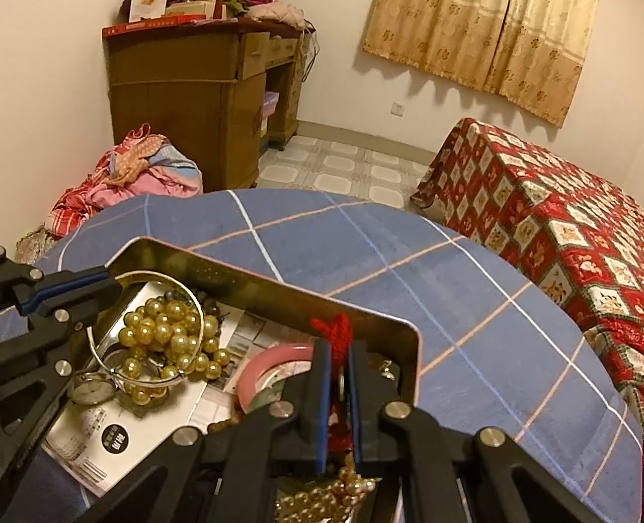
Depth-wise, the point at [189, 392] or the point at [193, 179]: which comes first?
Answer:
The point at [189, 392].
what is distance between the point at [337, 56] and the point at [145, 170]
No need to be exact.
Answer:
Approximately 1502 mm.
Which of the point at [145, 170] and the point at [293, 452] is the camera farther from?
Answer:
The point at [145, 170].
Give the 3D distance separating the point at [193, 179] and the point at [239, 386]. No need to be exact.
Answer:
Approximately 1043 mm.
